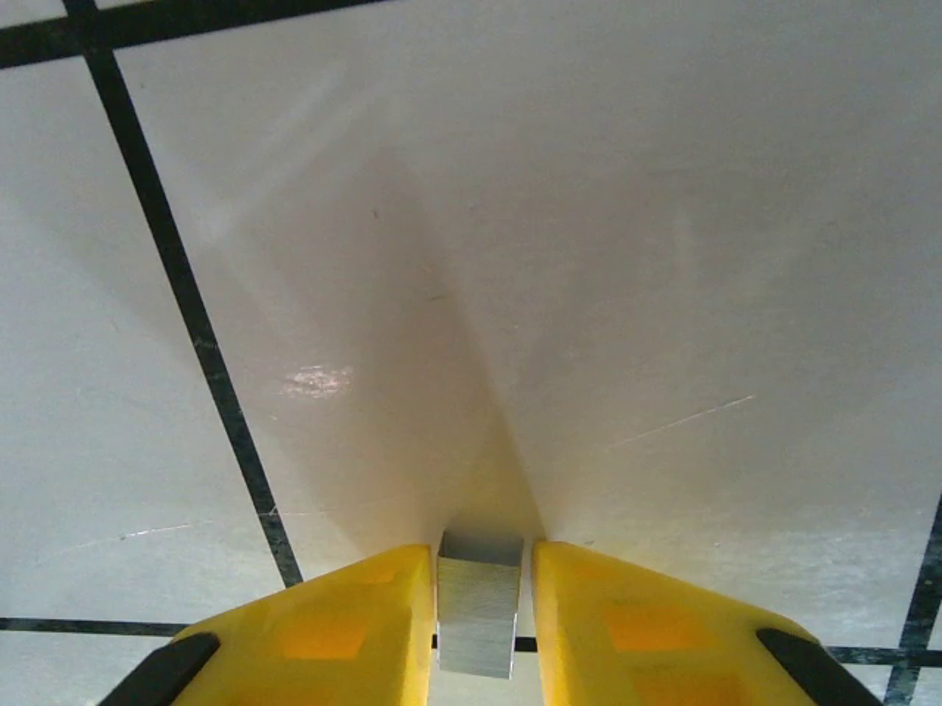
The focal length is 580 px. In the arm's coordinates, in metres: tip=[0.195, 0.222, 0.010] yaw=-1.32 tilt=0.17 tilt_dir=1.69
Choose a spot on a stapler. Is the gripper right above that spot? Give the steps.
Stapler: at (479, 618)
Spot straight below the gripper: (483, 573)
Gap right in the picture ≈ -0.001 m
Gap up in the picture ≈ -0.008 m
Picture right, in the arm's axes = (cos(yaw), sin(yaw)) = (cos(-1.32), sin(-1.32)) = (0.248, -0.969)
Picture up, in the arm's axes = (-sin(yaw), cos(yaw)) = (0.969, 0.248)
Move = gap right · picture right + gap up · picture up = -0.001 · (0.248, -0.969) + (-0.008) · (0.969, 0.248) = (-0.008, -0.001) m
New position = tip + move = (0.195, 0.222) + (-0.008, -0.001) = (0.187, 0.221) m
Length of the move = √((-0.008)² + (-0.001)²) = 0.008 m
Lined up (within 0.02 m)? 0.008 < 0.02, so yes
